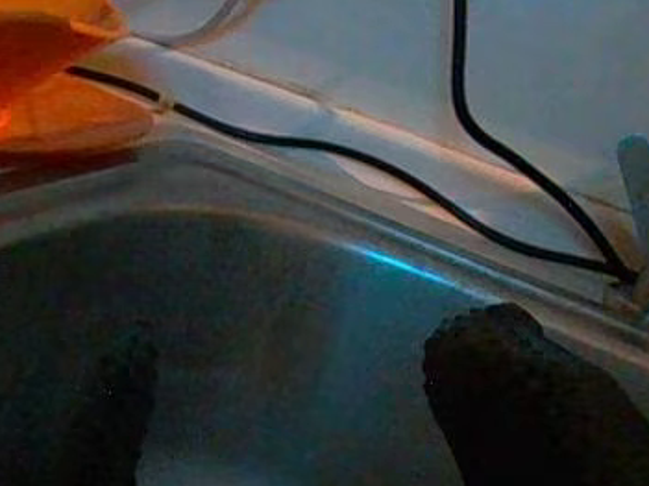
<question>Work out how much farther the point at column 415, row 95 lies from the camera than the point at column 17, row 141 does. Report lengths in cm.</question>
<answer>13.7 centimetres</answer>
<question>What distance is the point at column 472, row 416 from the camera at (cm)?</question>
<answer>9.2 centimetres</answer>
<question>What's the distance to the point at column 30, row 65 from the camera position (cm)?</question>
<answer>28.2 centimetres</answer>
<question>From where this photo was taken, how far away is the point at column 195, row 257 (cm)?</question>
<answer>33.6 centimetres</answer>
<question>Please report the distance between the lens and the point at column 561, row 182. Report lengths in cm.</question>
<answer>41.3 centimetres</answer>
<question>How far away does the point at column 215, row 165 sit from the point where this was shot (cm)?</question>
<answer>38.0 centimetres</answer>
